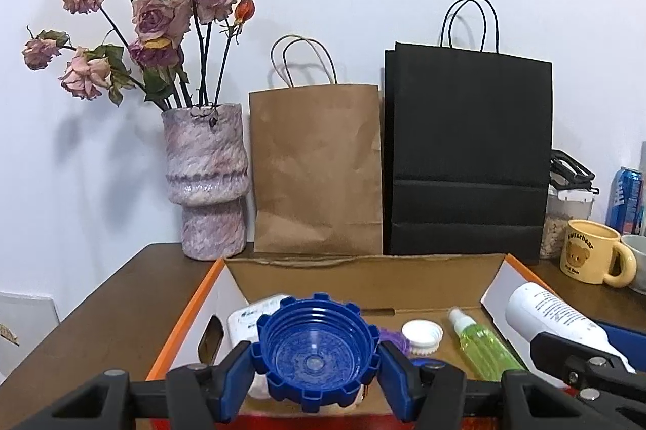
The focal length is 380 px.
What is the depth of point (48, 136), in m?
0.638
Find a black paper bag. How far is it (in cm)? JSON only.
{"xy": [466, 152], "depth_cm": 50.8}
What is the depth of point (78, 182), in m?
0.675
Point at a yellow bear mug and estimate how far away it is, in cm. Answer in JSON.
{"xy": [594, 251], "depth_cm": 46.0}
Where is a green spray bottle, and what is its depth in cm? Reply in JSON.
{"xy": [484, 349], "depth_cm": 31.5}
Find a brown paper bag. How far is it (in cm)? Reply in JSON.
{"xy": [316, 171], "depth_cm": 57.8}
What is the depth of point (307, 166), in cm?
57.9
